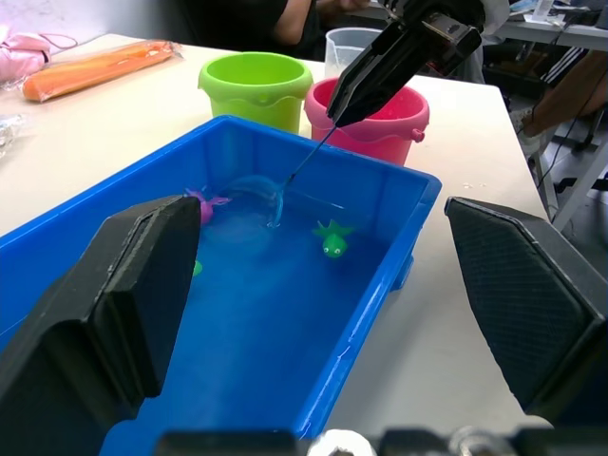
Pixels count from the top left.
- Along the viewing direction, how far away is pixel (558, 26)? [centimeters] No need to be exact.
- About 97 centimeters.
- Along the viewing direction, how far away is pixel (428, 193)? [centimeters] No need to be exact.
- About 23 centimeters.
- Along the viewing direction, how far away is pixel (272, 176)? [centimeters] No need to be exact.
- About 31 centimeters.
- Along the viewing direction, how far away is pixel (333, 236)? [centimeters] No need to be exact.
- About 29 centimeters.
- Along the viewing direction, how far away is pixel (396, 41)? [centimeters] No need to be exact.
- About 23 centimeters.
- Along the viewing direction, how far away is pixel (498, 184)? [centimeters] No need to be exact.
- About 40 centimeters.
